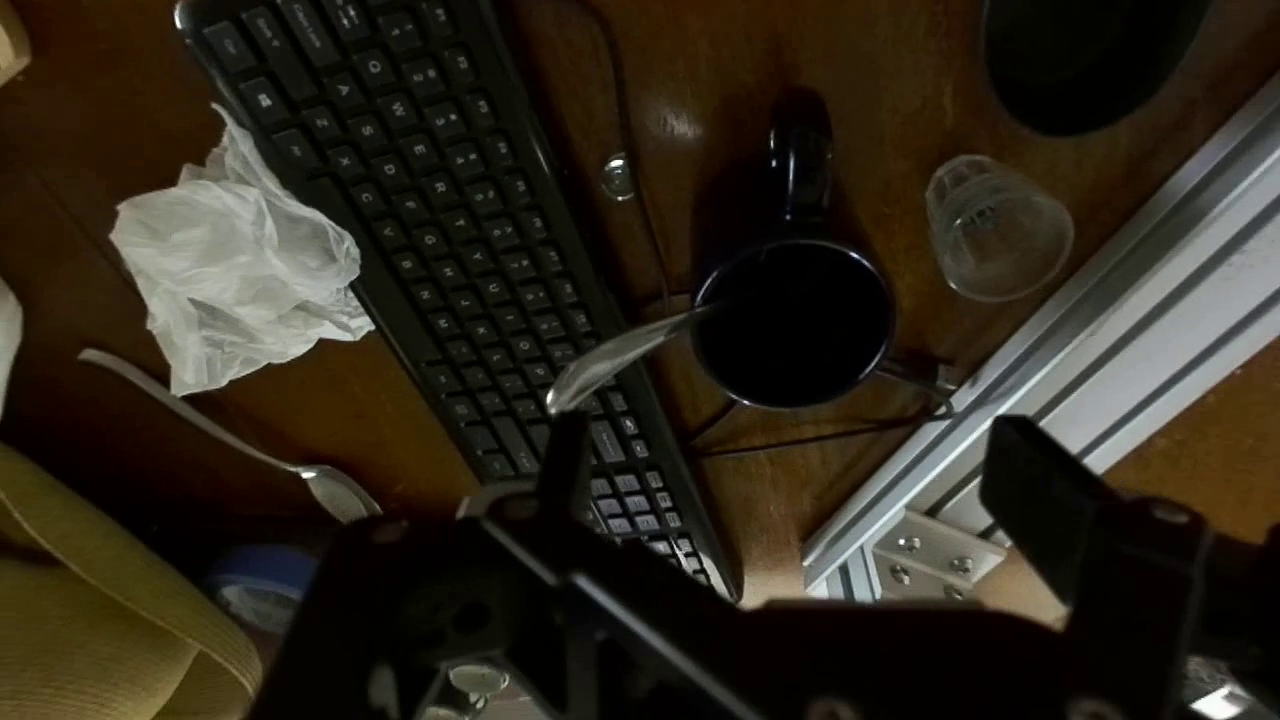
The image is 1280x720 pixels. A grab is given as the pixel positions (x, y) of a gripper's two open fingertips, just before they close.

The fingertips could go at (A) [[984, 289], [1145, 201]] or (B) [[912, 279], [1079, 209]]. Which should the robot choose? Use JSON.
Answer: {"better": "B", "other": "slips"}

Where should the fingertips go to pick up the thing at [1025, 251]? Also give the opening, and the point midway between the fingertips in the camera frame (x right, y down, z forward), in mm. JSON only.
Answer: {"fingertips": [[920, 278], [1075, 188]], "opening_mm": 73, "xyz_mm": [159, -58, 334]}

